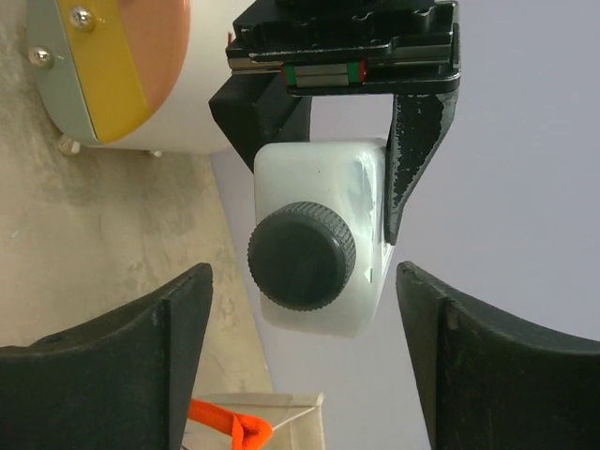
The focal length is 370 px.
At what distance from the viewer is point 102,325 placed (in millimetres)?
85

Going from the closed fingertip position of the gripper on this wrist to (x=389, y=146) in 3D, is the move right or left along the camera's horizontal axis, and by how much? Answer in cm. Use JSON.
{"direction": "right", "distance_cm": 3.5}

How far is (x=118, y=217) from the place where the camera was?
478mm

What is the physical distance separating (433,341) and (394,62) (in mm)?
92

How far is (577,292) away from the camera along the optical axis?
0.433 m

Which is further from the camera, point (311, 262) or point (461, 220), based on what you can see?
point (461, 220)

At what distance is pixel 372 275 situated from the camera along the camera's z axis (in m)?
0.142

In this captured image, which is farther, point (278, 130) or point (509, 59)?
point (509, 59)

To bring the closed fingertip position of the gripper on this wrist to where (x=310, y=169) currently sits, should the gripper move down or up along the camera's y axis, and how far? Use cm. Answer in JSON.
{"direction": "up", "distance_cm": 3.7}

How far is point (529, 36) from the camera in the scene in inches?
17.29

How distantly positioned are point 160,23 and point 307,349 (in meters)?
0.494

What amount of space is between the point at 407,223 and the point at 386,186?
37.7 centimetres

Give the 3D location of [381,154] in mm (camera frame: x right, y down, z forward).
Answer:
(29, -30, 144)

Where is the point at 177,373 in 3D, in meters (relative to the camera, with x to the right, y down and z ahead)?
(-0.038, 0.043, 0.109)

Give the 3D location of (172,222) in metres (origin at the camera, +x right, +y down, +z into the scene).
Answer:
(-0.200, -0.011, 0.553)

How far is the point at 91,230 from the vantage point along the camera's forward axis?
443 millimetres

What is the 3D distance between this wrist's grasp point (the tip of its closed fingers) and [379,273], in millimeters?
31

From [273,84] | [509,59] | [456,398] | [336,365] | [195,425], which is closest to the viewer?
[456,398]

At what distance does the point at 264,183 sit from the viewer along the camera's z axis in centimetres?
13.8

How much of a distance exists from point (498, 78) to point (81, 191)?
53.5cm

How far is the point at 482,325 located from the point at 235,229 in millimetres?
594

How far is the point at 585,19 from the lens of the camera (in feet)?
1.372

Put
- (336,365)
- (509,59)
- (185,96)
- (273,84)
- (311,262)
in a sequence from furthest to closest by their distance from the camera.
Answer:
(336,365) > (509,59) > (185,96) > (273,84) > (311,262)

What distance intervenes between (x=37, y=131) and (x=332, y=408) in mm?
565

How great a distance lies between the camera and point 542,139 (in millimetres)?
441

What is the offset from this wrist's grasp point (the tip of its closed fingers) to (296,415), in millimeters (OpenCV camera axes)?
(-6, 128, 133)

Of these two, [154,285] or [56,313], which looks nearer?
[56,313]
